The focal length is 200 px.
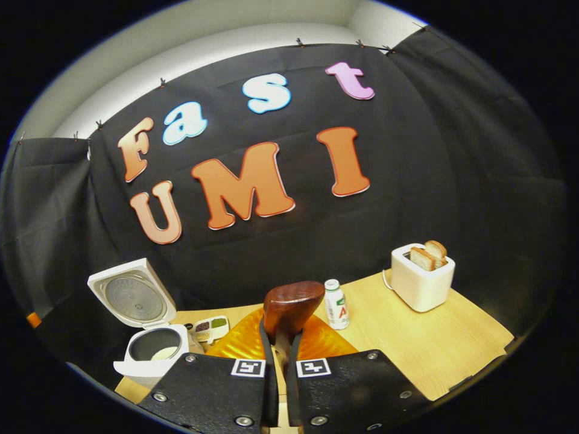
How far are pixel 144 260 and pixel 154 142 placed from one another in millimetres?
617

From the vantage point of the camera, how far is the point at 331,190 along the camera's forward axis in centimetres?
70.3

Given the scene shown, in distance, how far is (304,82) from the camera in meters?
0.608

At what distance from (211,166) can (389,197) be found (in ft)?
2.338

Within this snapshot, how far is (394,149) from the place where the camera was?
2.184 ft

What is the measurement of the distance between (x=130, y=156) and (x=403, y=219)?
1.288 meters

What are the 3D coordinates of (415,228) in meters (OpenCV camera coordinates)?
(0.568, 0.056, 0.737)

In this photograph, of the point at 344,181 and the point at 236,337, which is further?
the point at 344,181

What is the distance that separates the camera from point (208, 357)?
0.204 ft

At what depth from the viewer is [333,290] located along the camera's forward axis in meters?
0.447

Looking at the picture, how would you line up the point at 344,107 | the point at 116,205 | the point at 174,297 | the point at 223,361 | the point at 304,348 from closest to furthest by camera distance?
the point at 223,361
the point at 304,348
the point at 344,107
the point at 116,205
the point at 174,297

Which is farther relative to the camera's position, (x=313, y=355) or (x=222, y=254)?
(x=222, y=254)

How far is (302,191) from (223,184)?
0.981 ft

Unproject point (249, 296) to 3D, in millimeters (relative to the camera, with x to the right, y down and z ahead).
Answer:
(-178, 417, 811)

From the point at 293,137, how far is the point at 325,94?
262 mm

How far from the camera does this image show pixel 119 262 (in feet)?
2.411

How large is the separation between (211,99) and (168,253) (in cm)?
80.4

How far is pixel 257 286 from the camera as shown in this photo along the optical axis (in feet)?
2.609

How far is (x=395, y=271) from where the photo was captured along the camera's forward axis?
54.6 cm

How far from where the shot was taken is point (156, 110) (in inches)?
23.90

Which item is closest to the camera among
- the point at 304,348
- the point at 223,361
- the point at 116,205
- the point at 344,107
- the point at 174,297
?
the point at 223,361

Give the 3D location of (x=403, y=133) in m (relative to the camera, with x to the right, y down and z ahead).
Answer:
(0.491, -0.403, 0.649)

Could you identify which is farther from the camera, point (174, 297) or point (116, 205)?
point (174, 297)
